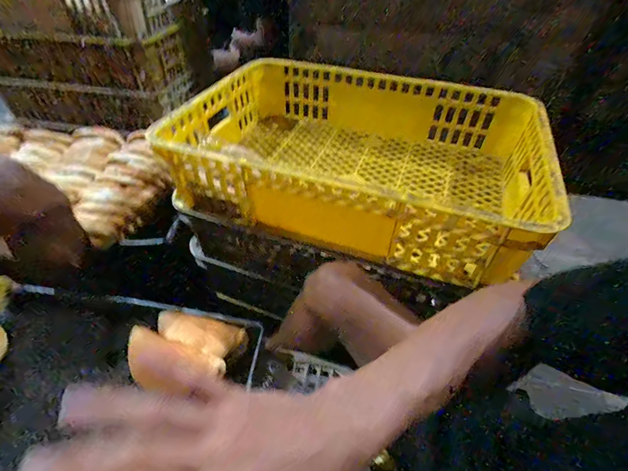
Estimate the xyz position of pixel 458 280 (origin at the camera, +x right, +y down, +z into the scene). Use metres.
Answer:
(0.213, 0.067, 0.493)

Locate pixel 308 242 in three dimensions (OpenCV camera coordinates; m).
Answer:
(-0.009, 0.011, 0.557)

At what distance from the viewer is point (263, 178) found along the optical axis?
49.7cm

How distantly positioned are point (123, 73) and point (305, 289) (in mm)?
891

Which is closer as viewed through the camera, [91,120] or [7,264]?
[7,264]

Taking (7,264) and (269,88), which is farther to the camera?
(269,88)

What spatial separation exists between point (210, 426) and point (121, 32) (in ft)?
3.549

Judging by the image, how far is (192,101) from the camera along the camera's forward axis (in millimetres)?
635

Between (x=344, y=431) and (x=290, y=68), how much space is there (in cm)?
80.3

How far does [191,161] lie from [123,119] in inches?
29.55

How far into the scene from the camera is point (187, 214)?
24.63 inches

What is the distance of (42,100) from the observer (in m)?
1.093

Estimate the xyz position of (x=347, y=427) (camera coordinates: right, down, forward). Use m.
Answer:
(0.023, 0.130, 0.225)

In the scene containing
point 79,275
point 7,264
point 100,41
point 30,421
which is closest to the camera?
point 30,421

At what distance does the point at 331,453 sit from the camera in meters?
0.213

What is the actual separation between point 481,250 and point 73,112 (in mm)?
1291

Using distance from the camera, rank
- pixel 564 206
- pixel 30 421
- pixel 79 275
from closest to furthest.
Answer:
pixel 564 206, pixel 30 421, pixel 79 275

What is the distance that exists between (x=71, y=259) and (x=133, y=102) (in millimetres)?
614

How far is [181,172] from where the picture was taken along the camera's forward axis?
1.851 ft

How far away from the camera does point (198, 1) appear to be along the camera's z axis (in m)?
1.063

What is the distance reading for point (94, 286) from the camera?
2.207 feet

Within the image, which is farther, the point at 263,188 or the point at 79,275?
the point at 79,275

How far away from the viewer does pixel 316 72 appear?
0.791m
